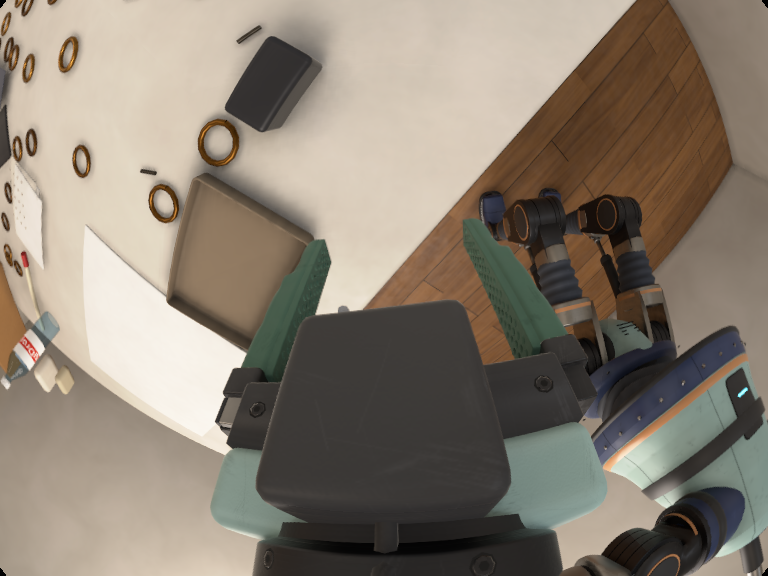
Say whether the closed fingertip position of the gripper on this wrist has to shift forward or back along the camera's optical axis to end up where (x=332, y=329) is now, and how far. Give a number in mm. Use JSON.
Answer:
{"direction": "back", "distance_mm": 118}

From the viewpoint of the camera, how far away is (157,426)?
1.157 meters

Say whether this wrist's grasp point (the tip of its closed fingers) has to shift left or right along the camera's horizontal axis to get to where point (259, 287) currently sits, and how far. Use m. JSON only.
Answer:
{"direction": "left", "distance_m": 0.172}

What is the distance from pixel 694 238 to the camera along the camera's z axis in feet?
3.093

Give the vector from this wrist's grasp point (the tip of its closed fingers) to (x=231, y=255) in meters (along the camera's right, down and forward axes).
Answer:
(-0.201, -0.014, 0.162)

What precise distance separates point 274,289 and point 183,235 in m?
0.145

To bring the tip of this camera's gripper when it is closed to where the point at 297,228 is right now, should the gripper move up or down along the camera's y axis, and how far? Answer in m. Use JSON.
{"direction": "up", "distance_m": 0.038}

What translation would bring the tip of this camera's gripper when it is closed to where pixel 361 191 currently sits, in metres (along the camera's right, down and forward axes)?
(-0.030, -0.073, 0.122)

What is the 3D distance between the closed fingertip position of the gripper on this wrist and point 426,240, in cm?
98.9

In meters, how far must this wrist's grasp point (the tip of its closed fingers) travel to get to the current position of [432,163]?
0.149

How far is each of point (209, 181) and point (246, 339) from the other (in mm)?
250

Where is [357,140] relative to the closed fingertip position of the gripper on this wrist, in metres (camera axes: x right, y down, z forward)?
(-0.033, -0.118, 0.090)

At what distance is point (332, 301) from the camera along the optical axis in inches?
14.65

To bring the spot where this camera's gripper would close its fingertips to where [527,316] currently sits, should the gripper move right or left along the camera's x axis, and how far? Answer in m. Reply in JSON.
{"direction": "right", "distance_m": 0.041}

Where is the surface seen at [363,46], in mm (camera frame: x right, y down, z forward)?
(-19, -225, 200)

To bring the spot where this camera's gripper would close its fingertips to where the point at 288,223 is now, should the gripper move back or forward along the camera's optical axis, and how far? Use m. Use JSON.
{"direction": "forward", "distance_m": 0.132}

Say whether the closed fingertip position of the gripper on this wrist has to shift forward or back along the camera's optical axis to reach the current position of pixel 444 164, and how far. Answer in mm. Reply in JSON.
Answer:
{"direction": "forward", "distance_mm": 103}

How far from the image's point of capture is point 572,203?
1.000 metres

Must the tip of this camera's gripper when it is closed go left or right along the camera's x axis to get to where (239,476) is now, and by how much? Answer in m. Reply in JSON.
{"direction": "left", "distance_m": 0.037}

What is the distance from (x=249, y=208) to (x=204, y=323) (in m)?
0.217
